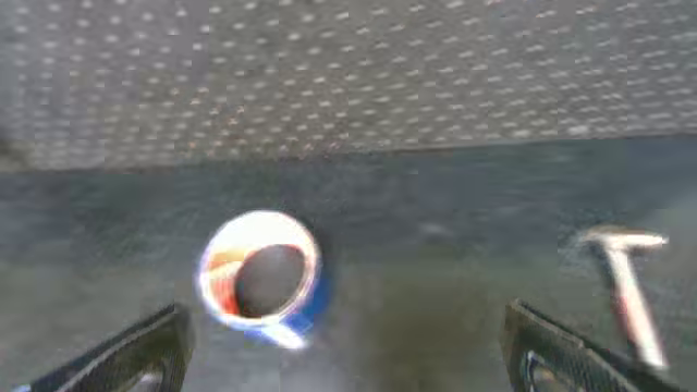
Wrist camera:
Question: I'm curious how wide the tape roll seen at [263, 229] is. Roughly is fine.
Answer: 100 millimetres.

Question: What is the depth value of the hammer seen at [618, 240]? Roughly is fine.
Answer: 273 millimetres.

